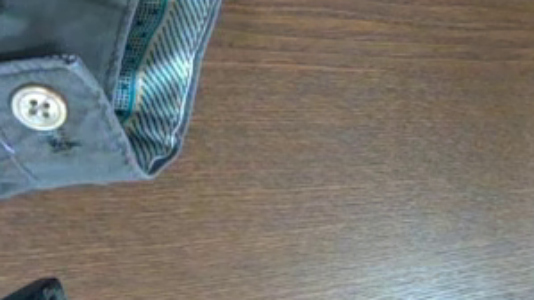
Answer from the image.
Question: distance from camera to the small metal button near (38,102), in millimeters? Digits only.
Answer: 167

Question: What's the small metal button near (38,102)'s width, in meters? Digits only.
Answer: 0.016

